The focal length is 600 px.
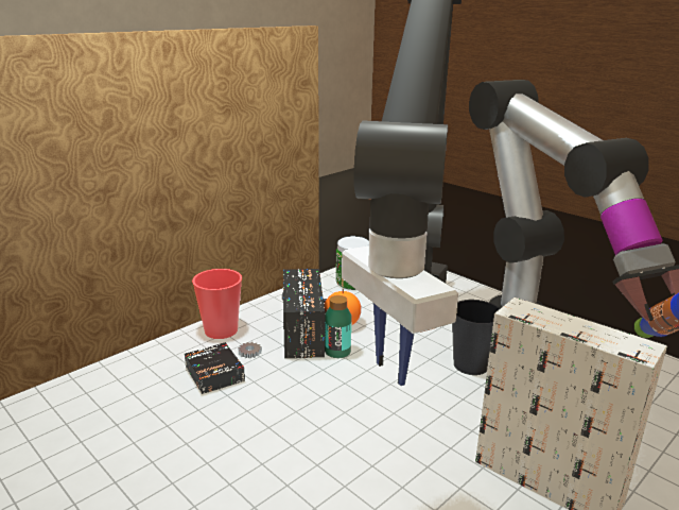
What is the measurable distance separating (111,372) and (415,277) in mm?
589

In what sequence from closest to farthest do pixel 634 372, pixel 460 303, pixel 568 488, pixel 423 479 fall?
pixel 634 372
pixel 568 488
pixel 423 479
pixel 460 303

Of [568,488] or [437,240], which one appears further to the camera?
[437,240]

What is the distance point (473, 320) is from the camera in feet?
3.285

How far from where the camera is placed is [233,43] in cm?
128.5

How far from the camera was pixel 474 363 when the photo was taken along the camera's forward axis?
3.147ft

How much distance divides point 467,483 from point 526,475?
0.074 m

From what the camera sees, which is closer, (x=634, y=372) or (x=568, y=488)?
(x=634, y=372)

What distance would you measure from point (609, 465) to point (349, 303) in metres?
0.518

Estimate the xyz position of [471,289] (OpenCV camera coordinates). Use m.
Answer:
(0.278, 0.073, 1.256)

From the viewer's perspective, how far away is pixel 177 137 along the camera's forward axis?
1257mm

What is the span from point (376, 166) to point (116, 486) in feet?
1.697

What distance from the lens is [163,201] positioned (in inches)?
50.32

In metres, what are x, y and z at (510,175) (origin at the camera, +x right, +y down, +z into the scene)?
(0.298, -0.137, 1.039)

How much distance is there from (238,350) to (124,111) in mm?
523

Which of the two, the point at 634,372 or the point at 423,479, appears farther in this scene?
the point at 423,479

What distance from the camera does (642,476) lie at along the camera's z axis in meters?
0.771

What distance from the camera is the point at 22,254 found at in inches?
43.43

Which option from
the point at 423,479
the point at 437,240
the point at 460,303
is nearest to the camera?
the point at 423,479

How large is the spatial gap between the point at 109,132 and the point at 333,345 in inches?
23.65

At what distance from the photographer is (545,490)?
0.731 meters

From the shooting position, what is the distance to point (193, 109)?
1.264m

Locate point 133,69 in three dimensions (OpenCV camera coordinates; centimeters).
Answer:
(-39.7, -35.6, 114.7)
